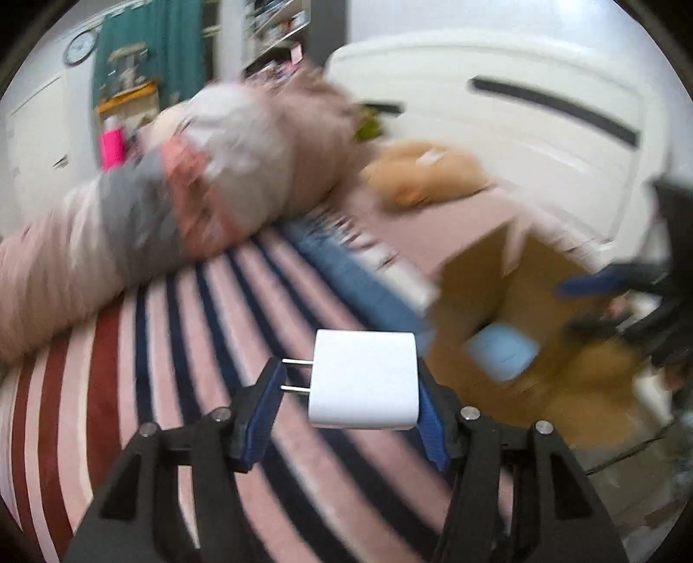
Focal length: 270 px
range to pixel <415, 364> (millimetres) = 103
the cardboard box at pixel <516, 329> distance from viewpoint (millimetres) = 296
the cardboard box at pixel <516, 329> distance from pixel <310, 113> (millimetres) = 561
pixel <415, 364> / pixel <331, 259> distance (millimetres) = 415
